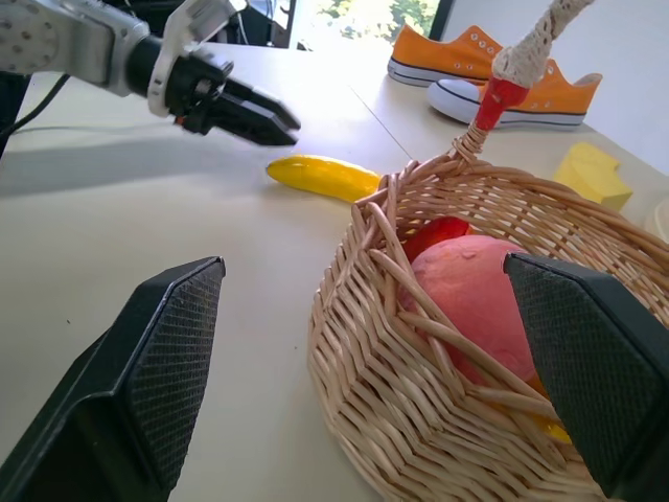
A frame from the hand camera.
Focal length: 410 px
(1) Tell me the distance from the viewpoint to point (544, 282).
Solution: About 85 mm.
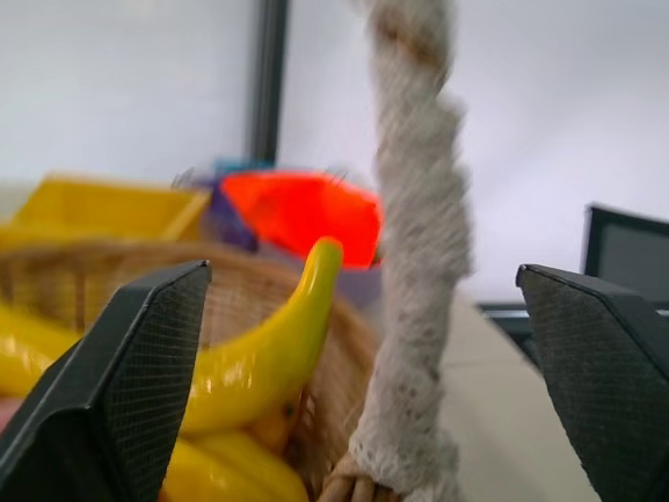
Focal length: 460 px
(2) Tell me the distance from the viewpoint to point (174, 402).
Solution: About 79 mm.
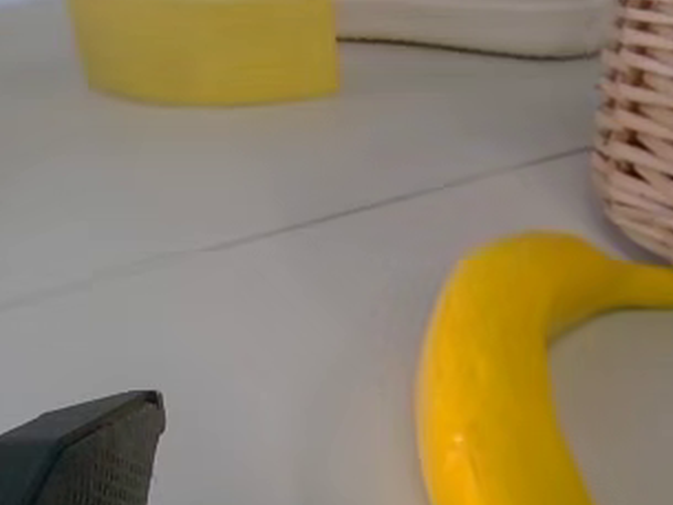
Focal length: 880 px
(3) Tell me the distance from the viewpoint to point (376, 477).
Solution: About 203 mm.
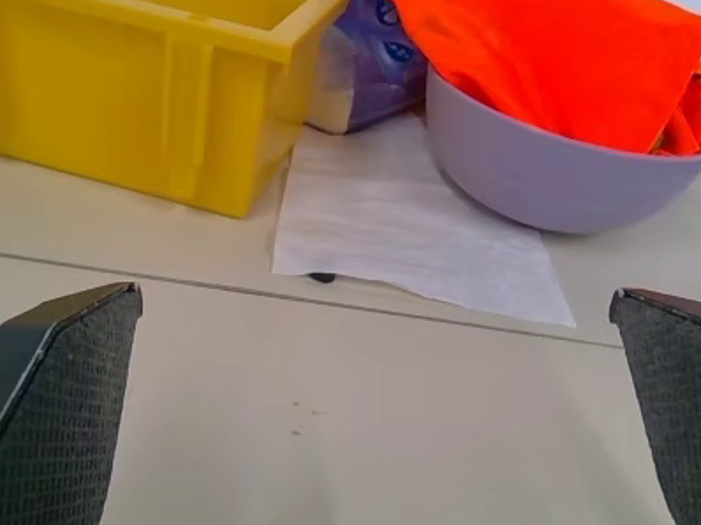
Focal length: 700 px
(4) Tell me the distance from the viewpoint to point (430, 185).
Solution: About 379 mm.
